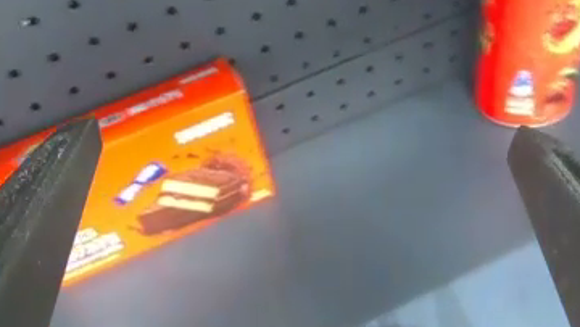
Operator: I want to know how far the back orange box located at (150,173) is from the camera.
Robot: ~32.0 cm
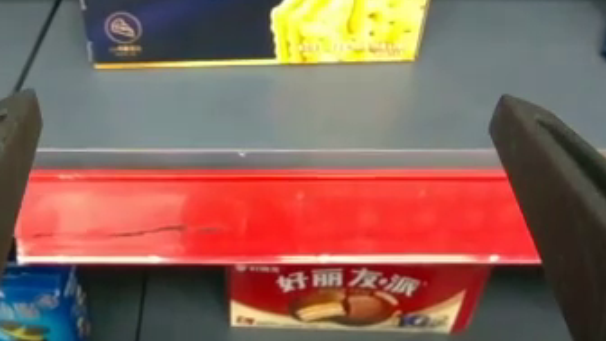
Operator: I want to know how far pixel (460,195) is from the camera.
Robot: ~26.4 cm
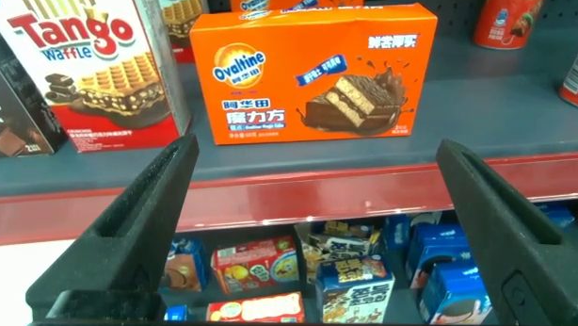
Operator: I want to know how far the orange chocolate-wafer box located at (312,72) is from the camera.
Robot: ~23.6 cm
